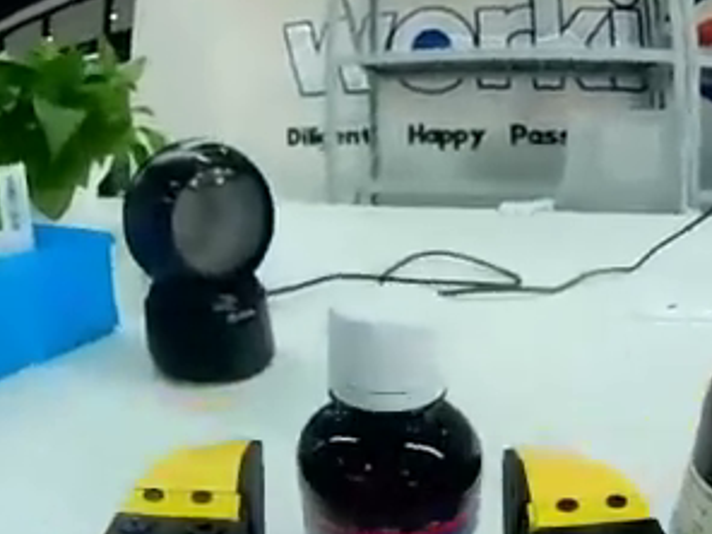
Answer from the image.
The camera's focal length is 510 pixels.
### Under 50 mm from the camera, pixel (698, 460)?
no

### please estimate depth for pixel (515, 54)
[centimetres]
184.3

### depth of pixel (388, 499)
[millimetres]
105

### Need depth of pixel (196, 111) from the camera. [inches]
114.6

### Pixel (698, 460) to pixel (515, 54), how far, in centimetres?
204.1

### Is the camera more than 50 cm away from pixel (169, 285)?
no

